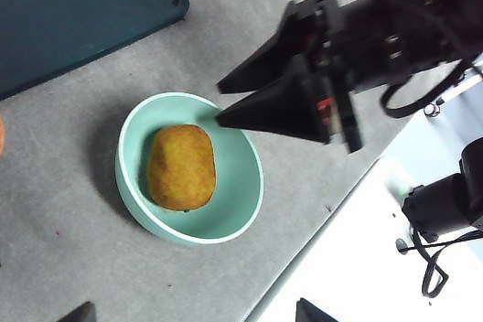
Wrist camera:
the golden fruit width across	5cm
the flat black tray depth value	34cm
